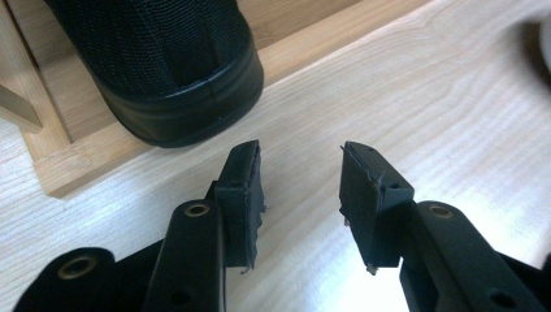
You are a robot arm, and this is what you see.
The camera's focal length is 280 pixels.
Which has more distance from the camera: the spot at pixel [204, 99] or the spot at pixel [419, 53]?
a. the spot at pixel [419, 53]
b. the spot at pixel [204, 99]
a

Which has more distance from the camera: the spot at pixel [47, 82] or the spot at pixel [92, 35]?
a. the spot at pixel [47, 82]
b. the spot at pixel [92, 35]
a

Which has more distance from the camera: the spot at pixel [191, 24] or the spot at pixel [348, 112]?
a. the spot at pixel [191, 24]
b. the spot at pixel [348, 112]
b

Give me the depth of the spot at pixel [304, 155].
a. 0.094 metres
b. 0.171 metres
b

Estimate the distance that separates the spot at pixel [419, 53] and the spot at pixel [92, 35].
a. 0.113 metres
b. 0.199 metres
b

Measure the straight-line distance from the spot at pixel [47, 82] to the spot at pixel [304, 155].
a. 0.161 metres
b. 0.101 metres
a

